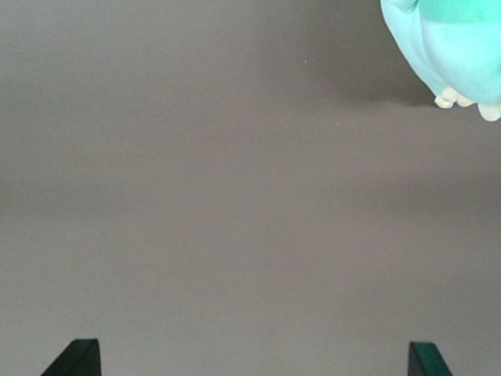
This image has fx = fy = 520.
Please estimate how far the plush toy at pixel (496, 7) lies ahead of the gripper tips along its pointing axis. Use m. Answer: 0.127
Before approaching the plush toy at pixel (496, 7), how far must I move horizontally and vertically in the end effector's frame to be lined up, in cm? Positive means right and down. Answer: [+11.9, -12.9]
